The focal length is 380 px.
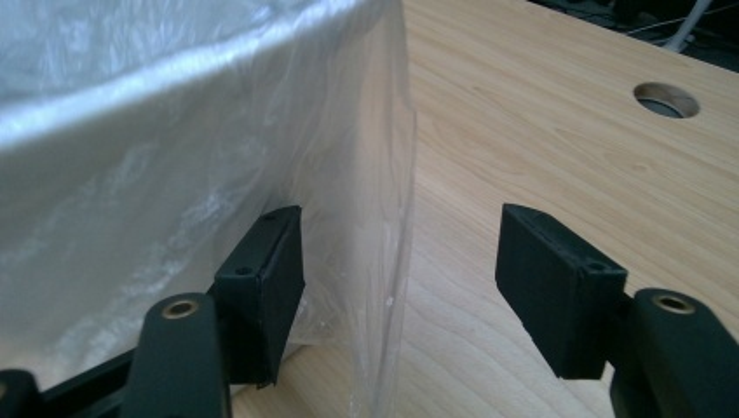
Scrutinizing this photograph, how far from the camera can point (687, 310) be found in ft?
0.21

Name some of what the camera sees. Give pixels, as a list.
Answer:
- crinkled clear bag (366, 216)

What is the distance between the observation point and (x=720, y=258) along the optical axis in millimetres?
218

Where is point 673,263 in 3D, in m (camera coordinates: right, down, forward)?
(0.176, 0.031, 0.215)

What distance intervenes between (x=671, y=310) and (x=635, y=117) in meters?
0.29

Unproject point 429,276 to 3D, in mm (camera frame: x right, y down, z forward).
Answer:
(34, 37, 210)

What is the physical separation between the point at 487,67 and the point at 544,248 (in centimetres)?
30.0

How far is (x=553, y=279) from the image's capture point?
0.08 meters

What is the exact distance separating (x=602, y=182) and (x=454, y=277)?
0.433ft

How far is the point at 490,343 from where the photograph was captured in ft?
0.61

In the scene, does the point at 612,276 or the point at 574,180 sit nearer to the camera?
the point at 612,276

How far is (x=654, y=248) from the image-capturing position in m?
0.22

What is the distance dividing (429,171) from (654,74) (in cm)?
24.4

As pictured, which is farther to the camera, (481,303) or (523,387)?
(481,303)

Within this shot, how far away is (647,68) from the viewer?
0.34 m

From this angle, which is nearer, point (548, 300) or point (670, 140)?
point (548, 300)

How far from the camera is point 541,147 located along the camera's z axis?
0.901ft

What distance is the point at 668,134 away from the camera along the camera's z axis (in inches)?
11.18
